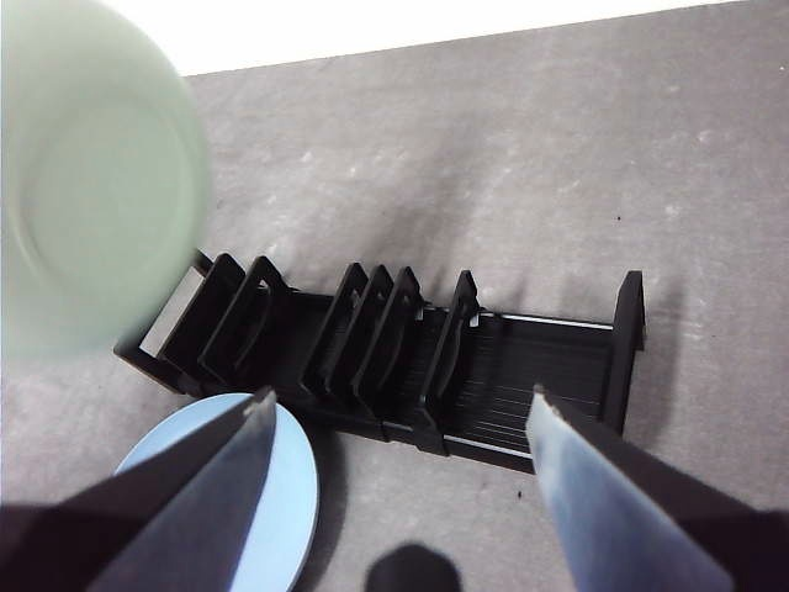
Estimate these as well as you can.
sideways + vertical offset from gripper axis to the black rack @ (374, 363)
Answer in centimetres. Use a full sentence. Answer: To center the black rack @ (374, 363) on the tool axis, the gripper moves 2.0 cm to the left and 10.9 cm down.
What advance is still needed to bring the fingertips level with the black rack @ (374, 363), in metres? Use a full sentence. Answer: Along the gripper's pointing direction, the black rack @ (374, 363) lies ahead of the fingertips by 0.221 m.
